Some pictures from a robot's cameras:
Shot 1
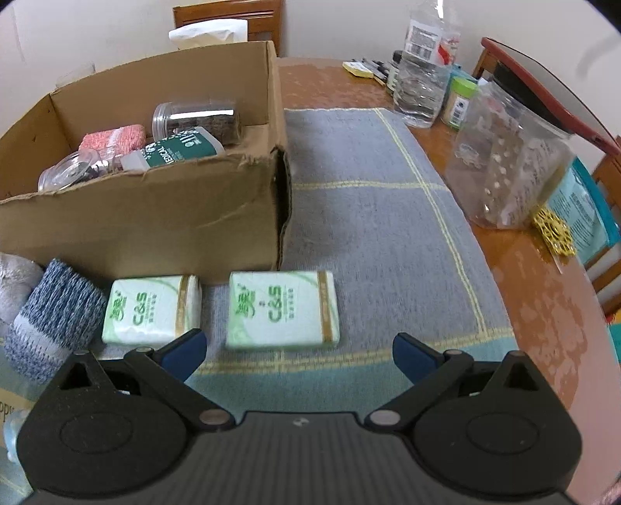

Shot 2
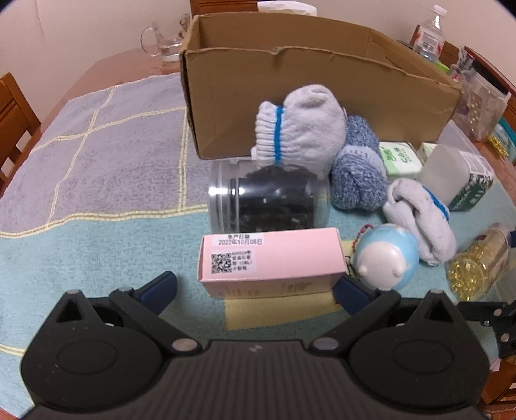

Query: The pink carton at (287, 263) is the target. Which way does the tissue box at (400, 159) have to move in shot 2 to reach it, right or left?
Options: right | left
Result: left
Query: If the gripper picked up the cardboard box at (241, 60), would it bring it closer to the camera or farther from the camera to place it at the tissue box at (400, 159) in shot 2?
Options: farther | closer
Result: farther
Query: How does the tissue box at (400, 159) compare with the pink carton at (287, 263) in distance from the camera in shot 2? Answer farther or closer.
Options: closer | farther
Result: farther
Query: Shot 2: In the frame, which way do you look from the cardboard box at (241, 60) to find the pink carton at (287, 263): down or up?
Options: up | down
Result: down
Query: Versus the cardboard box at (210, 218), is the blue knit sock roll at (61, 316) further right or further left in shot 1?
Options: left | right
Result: left
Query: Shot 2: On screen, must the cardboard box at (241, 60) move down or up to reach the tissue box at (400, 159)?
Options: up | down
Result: down
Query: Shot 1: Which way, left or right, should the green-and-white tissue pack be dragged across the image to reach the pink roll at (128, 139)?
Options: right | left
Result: left
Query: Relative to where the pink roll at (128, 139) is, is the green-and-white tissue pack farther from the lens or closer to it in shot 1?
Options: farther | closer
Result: closer
